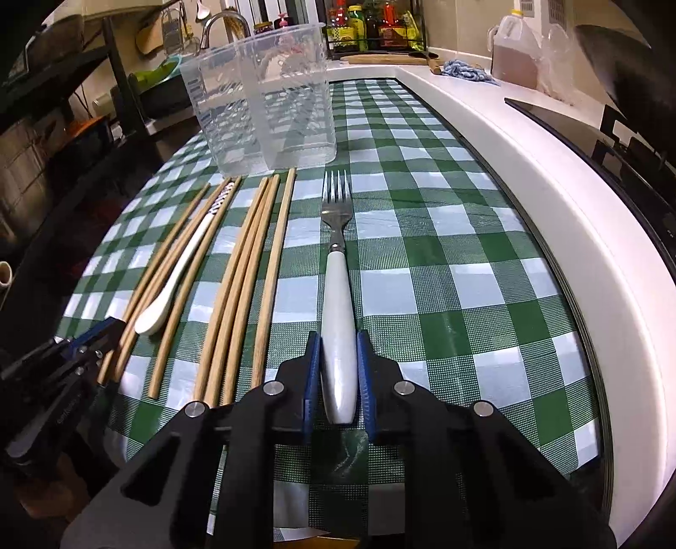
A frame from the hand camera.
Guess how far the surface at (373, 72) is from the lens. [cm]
52.9
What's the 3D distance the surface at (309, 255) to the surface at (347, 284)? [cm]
4.0
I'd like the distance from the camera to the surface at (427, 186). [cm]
20.8
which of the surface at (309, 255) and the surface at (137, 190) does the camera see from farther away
surface at (137, 190)
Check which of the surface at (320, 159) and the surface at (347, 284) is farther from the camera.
surface at (320, 159)
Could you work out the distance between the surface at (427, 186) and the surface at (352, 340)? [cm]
15.7
